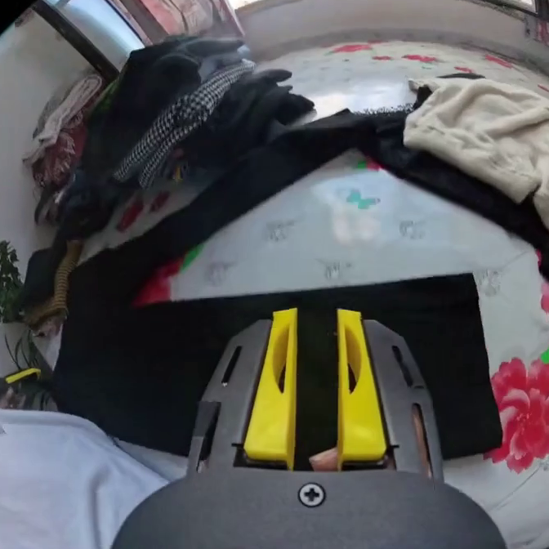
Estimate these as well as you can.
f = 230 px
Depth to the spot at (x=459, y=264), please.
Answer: Its depth is about 26.8 cm.
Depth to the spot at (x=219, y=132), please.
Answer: Its depth is about 45.6 cm.
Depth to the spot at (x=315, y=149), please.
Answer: Its depth is about 46.4 cm.
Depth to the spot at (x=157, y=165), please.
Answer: Its depth is about 54.7 cm.
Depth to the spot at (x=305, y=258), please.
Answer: Its depth is about 37.1 cm.
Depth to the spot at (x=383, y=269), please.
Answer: Its depth is about 31.2 cm.
